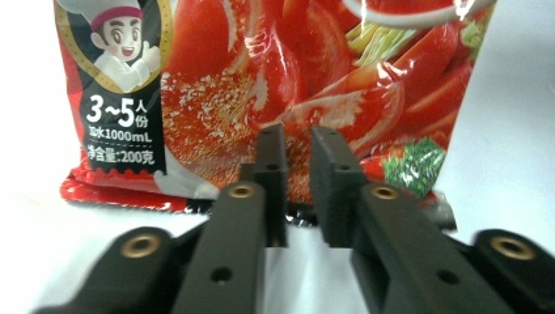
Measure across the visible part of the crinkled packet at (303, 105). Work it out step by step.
Real size: about 16.2 cm
Endpoints: (70, 105), (460, 105)
Size in pixels = 460 - 70 = 390 px
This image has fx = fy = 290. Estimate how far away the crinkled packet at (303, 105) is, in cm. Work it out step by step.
Distance from the camera = focal length * real size / size in pixels = 290 * 16.2 / 390 = 12.0 cm
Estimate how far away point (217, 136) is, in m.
0.105
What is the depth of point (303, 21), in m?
0.108
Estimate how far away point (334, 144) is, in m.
0.090
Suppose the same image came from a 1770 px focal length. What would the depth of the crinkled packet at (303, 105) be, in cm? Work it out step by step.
Distance from the camera = focal length * real size / size in pixels = 1770 * 16.2 / 390 = 73.5 cm
